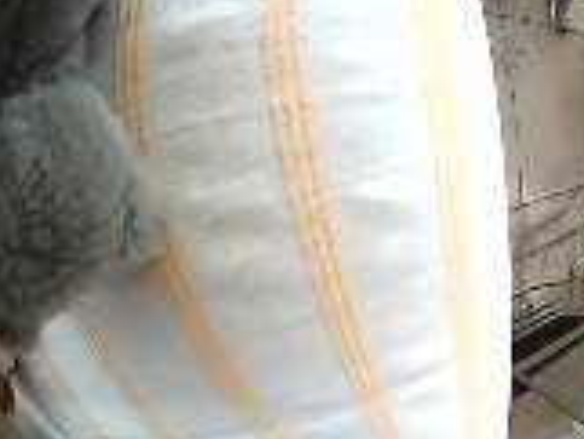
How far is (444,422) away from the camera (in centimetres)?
14.5

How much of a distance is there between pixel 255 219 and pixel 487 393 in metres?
0.193

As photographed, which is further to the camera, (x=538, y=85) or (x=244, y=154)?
(x=538, y=85)

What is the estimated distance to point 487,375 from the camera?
136 mm

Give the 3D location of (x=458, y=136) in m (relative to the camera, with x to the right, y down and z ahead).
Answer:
(0.072, -0.039, 0.103)

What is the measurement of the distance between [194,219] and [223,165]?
2.4 cm

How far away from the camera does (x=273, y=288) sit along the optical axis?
4.78 inches

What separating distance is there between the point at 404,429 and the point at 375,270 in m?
0.123

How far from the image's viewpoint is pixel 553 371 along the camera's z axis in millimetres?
245

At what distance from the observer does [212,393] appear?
0.136 metres

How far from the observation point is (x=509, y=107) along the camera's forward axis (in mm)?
736

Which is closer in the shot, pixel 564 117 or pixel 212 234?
pixel 212 234

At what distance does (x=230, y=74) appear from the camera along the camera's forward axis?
103 mm

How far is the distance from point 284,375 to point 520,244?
1199 millimetres

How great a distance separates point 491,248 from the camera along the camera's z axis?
0.375 feet

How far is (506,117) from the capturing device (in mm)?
748

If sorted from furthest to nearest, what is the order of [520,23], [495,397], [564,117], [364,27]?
[564,117]
[520,23]
[495,397]
[364,27]

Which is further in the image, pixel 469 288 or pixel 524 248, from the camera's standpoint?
pixel 524 248

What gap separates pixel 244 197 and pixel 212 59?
5.5cm

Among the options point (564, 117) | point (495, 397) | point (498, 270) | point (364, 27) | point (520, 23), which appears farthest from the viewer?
point (564, 117)

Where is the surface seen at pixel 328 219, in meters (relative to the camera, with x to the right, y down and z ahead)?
(0.015, 0.000, 0.114)

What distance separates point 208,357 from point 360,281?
8.3 cm

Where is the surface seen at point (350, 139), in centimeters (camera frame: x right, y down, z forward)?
(2.2, -3.2, 10.6)
